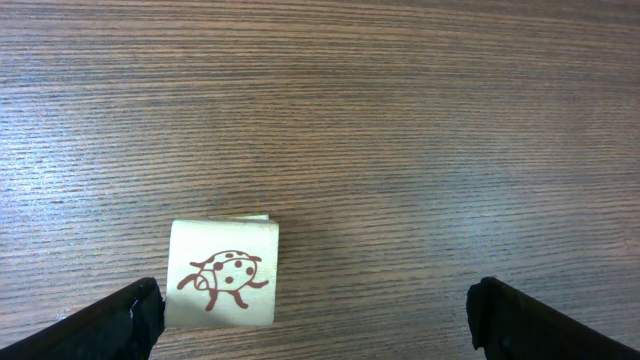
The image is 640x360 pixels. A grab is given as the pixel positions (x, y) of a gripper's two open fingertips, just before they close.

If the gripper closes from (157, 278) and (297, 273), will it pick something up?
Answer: Yes

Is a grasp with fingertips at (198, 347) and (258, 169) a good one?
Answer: Yes

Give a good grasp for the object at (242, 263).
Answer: [[155, 256], [300, 255]]

